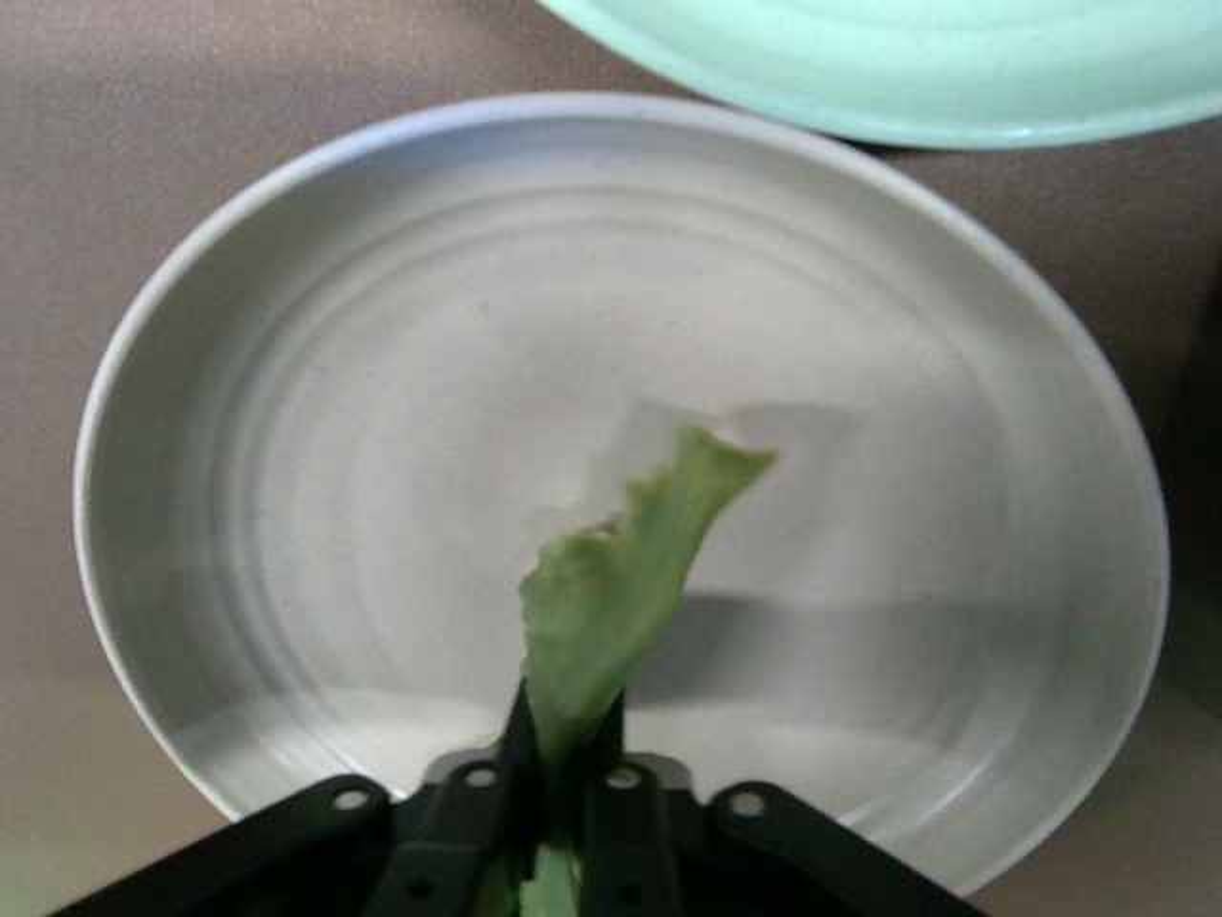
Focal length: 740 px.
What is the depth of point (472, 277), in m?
0.124
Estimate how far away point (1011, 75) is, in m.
0.093
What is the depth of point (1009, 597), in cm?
13.7
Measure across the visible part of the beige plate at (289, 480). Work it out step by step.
Physical size ≈ 17.6 cm
Opposite edges: (83, 419), (1166, 535)
Apparent size = sqrt((1166 - 83)^2 + (535 - 419)^2) = 1089 px
